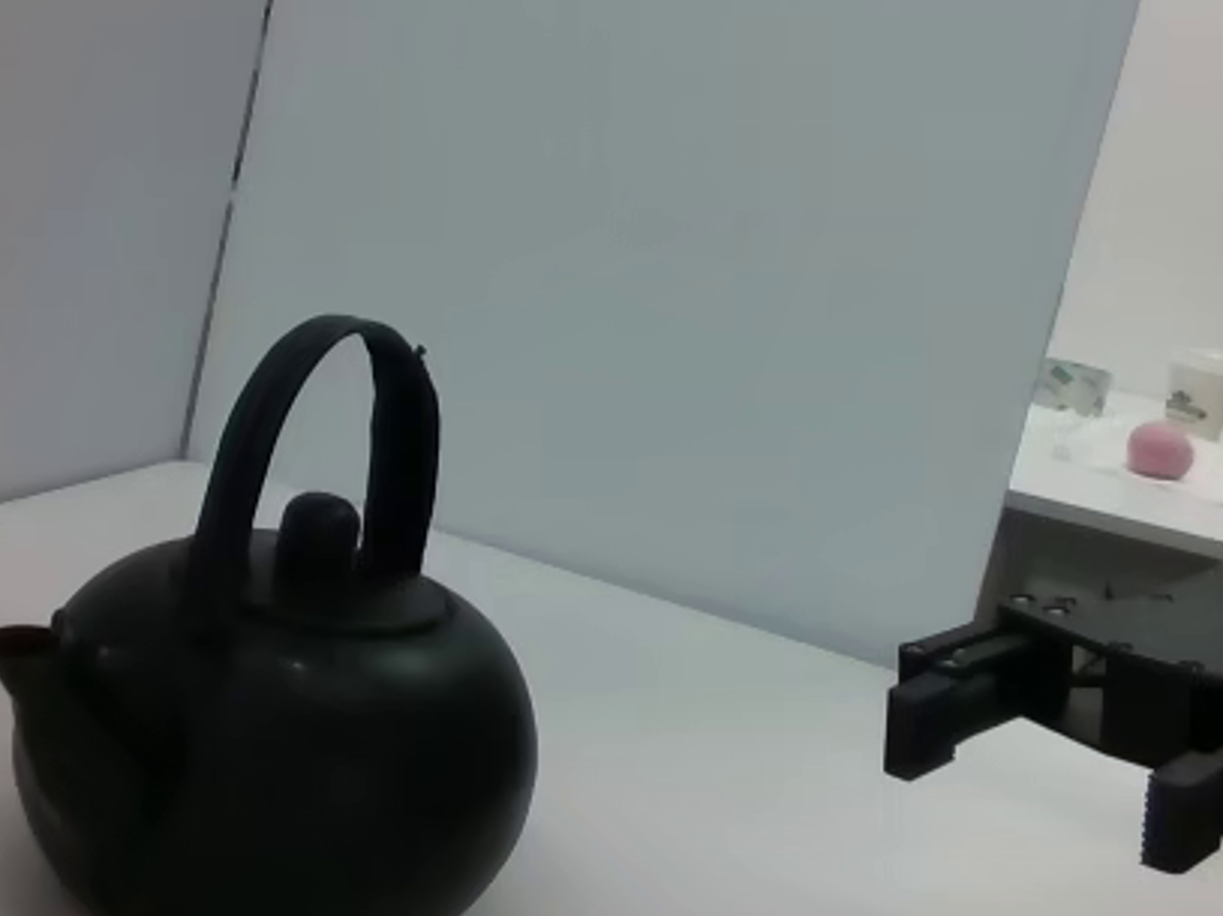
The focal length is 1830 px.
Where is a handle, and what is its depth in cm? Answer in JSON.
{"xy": [404, 442], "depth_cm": 49.2}
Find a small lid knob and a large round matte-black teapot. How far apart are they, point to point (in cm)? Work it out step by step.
Small lid knob: at (317, 542), depth ≈ 45.7 cm
Large round matte-black teapot: at (277, 731), depth ≈ 41.8 cm
Difference across the image ≈ 4.0 cm
Depth difference = 45.7 − 41.8 = 3.9 cm
Straight-line distance = √(difference across the image² + depth difference²) = √(4.0² + 3.9²) = 5.6 cm
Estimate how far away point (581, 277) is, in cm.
86.4
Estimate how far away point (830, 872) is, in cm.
58.3
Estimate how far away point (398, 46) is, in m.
0.88
